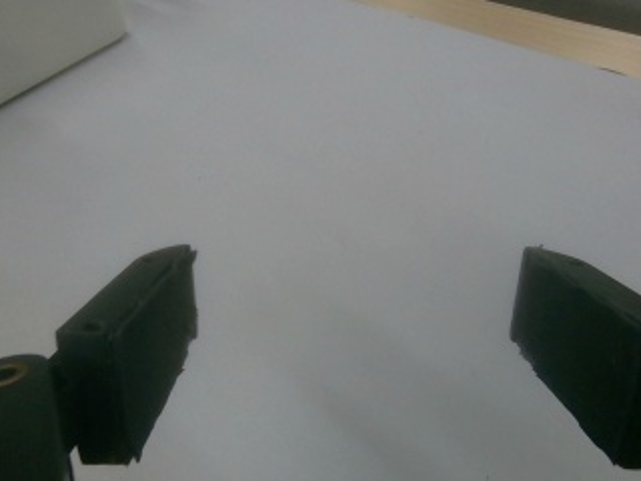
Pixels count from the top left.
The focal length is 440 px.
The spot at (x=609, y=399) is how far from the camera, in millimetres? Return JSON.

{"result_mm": 72}

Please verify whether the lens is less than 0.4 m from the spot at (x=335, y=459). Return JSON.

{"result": true}

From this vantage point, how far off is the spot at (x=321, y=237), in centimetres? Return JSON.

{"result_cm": 23.1}

